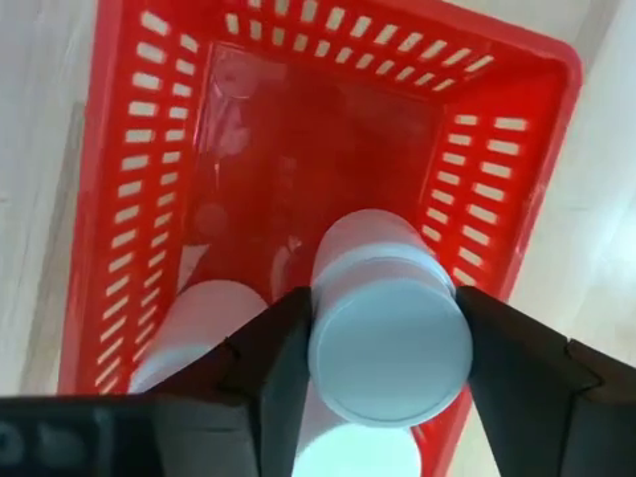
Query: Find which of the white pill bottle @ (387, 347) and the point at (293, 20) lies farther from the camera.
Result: The point at (293, 20)
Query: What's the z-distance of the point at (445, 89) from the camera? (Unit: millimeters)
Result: 144 millimeters
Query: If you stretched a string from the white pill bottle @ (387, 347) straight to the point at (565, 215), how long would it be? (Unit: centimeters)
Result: 13.4 centimeters
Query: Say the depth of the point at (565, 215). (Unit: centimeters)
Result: 17.8 centimeters
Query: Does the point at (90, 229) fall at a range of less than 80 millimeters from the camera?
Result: Nope
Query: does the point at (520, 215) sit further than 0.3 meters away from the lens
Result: Nope
